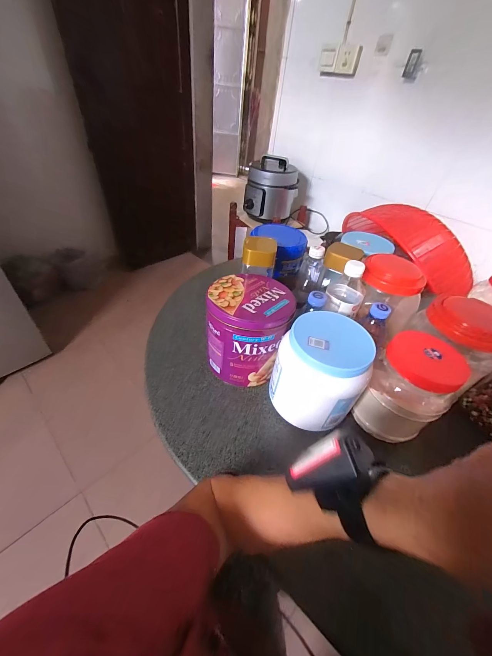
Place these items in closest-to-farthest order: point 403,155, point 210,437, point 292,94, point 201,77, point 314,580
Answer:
1. point 314,580
2. point 210,437
3. point 403,155
4. point 292,94
5. point 201,77

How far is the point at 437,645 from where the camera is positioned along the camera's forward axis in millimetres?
241

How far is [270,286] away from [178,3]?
5.997ft

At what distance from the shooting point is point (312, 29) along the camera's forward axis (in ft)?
3.344

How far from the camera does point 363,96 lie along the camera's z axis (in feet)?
3.392

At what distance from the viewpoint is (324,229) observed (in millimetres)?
1392

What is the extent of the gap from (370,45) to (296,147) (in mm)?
418

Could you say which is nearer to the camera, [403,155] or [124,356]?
[403,155]

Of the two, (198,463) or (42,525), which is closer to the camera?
(198,463)

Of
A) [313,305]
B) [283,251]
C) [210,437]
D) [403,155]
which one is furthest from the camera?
[403,155]

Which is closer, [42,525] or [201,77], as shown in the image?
[42,525]

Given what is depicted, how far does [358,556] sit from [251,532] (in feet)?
0.520

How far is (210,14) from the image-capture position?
1352 millimetres

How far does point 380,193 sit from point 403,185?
0.090 meters

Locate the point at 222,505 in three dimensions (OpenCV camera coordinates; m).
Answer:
(-0.024, 0.182, 0.264)

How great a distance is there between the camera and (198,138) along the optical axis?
173.9 centimetres

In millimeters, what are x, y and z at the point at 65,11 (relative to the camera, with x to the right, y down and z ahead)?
(-790, -1385, 1125)

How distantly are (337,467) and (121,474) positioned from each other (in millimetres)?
1189

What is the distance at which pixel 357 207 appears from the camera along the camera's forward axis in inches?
49.21

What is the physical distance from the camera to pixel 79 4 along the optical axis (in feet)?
3.745

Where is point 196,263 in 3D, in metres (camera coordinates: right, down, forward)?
(-0.443, -0.574, 2.299)

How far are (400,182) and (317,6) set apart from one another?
719 mm

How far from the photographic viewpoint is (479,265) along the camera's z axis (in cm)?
98.7
